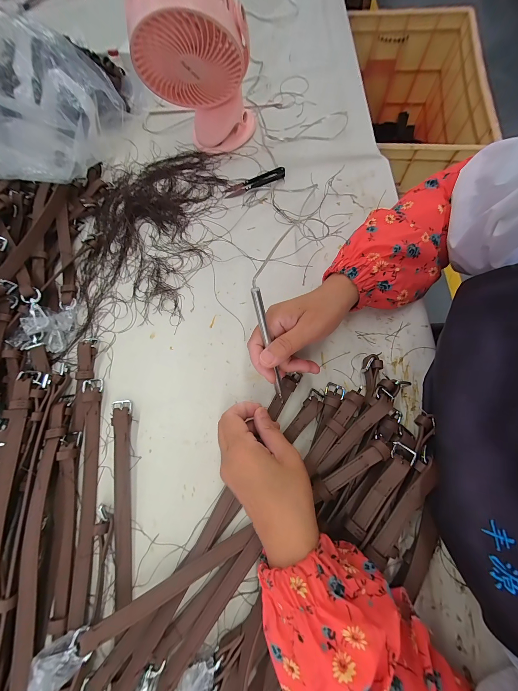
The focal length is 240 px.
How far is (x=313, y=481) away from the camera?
0.246 m

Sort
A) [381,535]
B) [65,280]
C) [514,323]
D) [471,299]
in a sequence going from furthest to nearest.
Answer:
[65,280]
[381,535]
[471,299]
[514,323]

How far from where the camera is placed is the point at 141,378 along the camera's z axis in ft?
1.039

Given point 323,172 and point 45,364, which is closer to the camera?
point 45,364

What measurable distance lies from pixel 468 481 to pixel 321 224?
0.343 meters

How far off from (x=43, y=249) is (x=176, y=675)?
0.510 m

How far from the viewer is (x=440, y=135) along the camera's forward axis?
1015mm

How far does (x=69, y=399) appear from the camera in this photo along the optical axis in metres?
0.310

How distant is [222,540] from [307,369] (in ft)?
0.644

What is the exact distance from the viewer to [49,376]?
0.298 meters

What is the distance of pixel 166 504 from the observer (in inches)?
10.71

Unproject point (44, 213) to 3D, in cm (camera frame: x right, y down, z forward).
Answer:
(-30.8, -19.0, 34.8)

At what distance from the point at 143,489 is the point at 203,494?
0.071 metres

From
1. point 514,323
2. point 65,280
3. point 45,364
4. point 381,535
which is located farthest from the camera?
point 65,280

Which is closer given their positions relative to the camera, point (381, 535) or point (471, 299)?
point (471, 299)

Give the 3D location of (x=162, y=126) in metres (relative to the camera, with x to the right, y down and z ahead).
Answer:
(-0.171, -0.390, 0.431)

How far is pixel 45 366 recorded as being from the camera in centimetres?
31.3

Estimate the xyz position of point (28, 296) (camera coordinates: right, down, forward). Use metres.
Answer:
(-0.308, -0.065, 0.323)

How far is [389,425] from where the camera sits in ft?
0.851

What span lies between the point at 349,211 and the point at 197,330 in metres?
0.287

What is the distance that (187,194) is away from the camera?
387 millimetres

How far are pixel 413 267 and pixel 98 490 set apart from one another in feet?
1.444

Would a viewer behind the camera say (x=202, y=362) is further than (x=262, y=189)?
No
